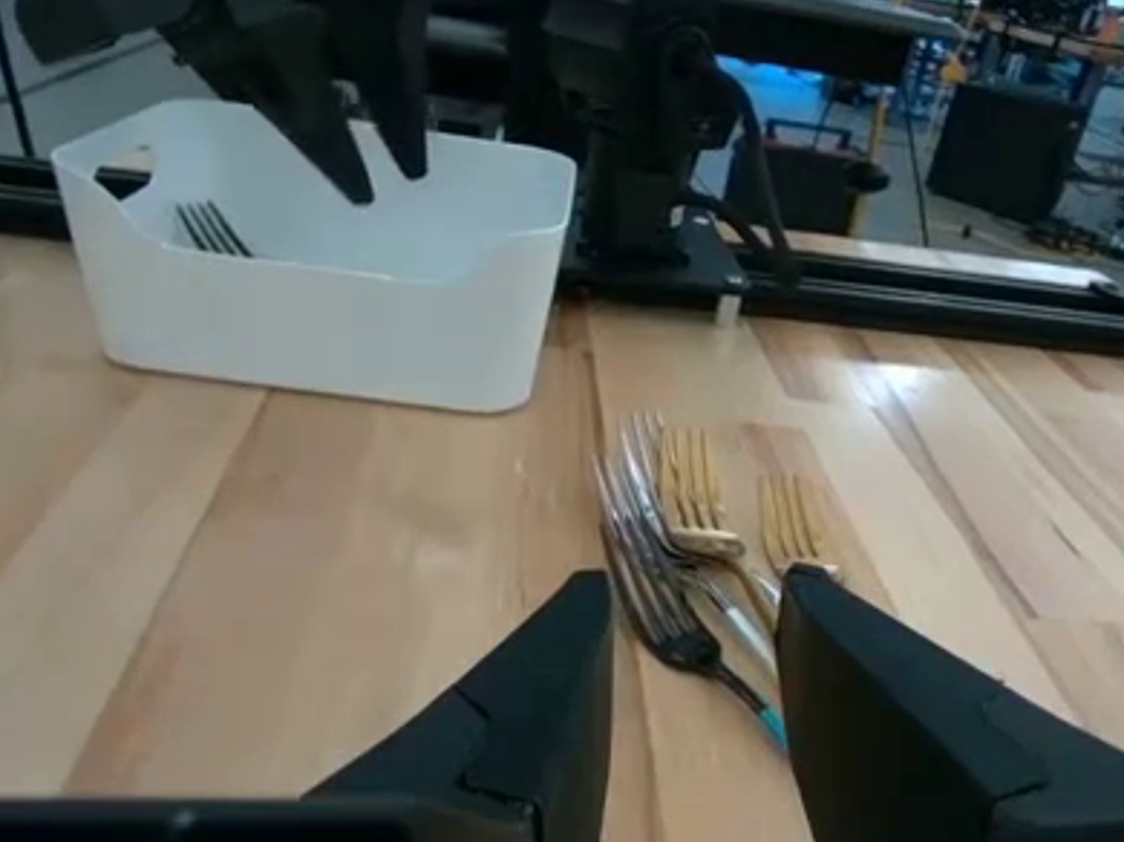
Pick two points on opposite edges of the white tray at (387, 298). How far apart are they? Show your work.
Real size ≈ 18.3 cm
Edges: (67, 218), (552, 287)
Apparent size = sqrt((552 - 67)^2 + (287 - 218)^2) = 490 px
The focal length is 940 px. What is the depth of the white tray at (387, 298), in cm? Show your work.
Distance = focal length * real size / apparent size = 940 * 18.3 / 490 = 35.1 cm
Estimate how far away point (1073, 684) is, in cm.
29.7
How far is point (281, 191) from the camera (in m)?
0.466
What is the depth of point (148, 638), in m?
0.254
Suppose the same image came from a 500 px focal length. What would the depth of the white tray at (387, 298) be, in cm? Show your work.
Distance = focal length * real size / apparent size = 500 * 18.3 / 490 = 18.7 cm
